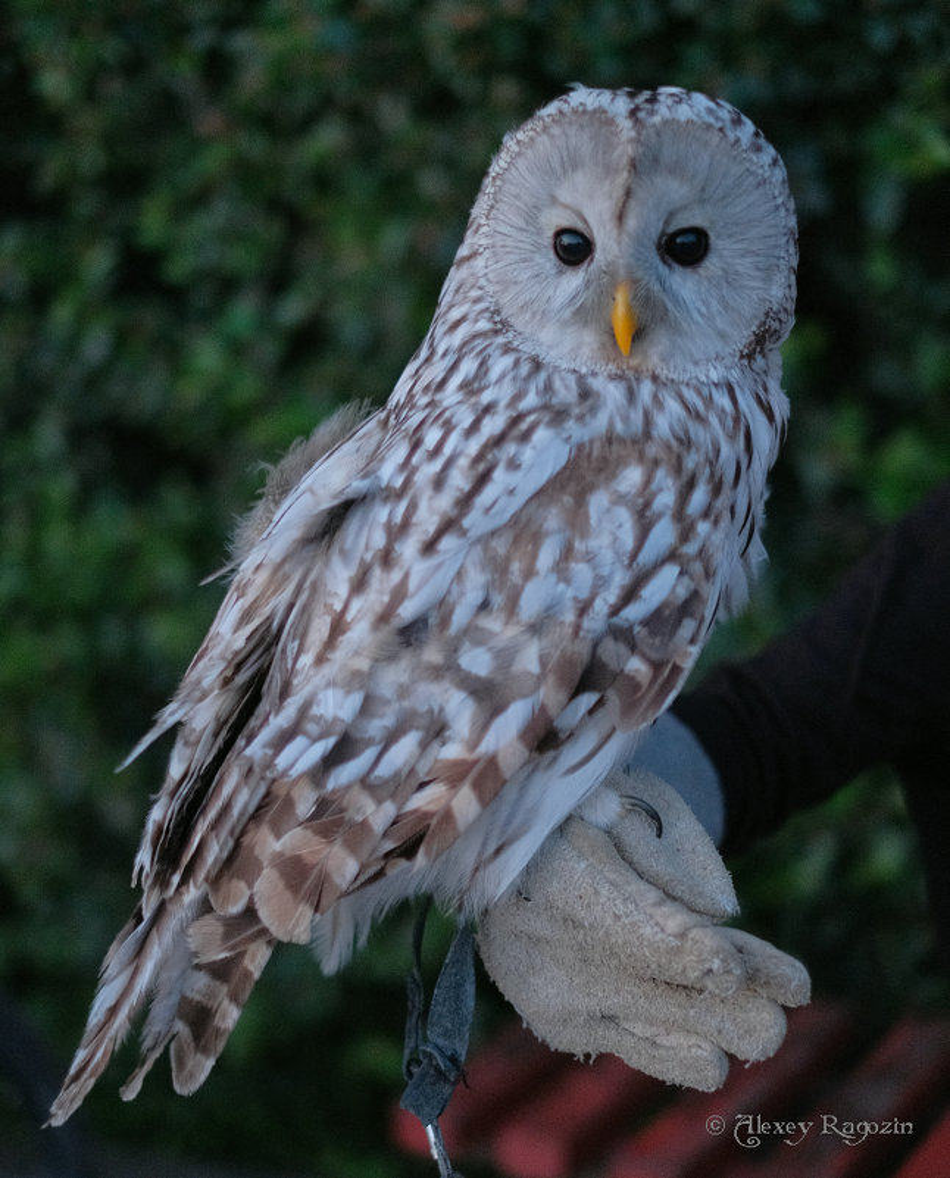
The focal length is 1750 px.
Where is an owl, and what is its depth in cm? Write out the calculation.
Location: (471, 566)
Edges: (59, 1118), (750, 125)
Apparent size = √((750 − 59)² + (1118 − 125)²) = 1210 px
True size ≈ 52.0 cm
Depth = focal length × true size / apparent size = 1750 × 52.0 / 1210 = 75.2 cm
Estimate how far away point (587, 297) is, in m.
0.745
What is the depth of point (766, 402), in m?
0.796
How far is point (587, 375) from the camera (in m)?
0.769
